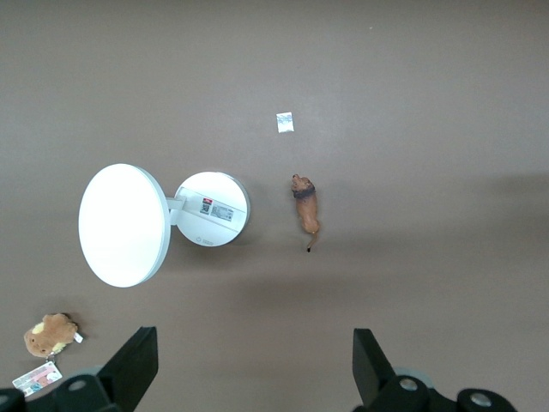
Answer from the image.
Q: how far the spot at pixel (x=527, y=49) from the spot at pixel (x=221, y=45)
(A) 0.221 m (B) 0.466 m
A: B
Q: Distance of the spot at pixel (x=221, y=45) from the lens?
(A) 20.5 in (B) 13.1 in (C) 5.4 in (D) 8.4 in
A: A
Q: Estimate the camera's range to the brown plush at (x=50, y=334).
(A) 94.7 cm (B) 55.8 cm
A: B
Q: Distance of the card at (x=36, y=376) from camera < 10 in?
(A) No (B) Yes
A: A
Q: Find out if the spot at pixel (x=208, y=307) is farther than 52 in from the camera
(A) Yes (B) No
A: B
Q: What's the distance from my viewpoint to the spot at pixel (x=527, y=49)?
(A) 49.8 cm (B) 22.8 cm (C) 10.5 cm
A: A
